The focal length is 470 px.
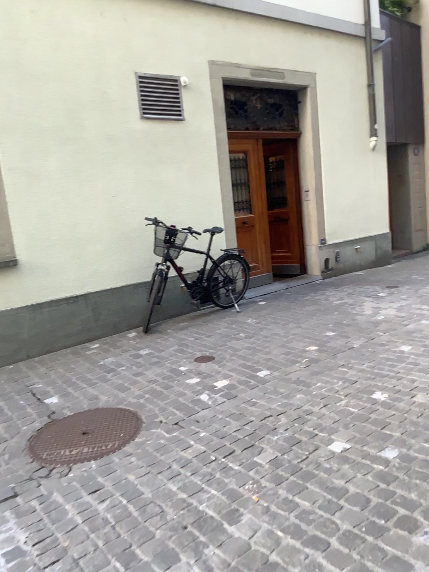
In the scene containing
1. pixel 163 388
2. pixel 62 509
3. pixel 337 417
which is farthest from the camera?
pixel 163 388

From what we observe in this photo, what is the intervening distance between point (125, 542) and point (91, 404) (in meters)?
1.59

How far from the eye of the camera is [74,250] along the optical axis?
4.98 meters

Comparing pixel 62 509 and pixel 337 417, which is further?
pixel 337 417

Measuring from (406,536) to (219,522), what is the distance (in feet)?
2.42

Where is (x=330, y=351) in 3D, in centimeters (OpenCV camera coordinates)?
(100, 61, 405)

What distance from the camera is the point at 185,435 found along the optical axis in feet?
9.30

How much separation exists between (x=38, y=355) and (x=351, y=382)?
3037mm

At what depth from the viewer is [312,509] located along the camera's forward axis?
1995mm

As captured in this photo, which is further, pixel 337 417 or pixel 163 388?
pixel 163 388

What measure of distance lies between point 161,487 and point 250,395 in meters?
1.14

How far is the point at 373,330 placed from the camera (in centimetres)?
445

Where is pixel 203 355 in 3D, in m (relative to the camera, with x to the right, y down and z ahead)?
(-0.09, 0.68, 4.26)

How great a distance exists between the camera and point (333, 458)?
7.77 ft

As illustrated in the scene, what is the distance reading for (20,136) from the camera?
4598mm

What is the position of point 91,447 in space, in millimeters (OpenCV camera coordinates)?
(-732, 1004, 2854)

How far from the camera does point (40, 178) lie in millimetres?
4707

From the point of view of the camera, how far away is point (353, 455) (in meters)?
2.36

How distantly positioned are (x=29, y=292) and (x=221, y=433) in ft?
9.08

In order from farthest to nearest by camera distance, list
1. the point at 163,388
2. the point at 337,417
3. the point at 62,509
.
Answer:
the point at 163,388, the point at 337,417, the point at 62,509

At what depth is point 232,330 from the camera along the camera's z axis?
4.91 m

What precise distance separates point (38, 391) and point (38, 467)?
118cm
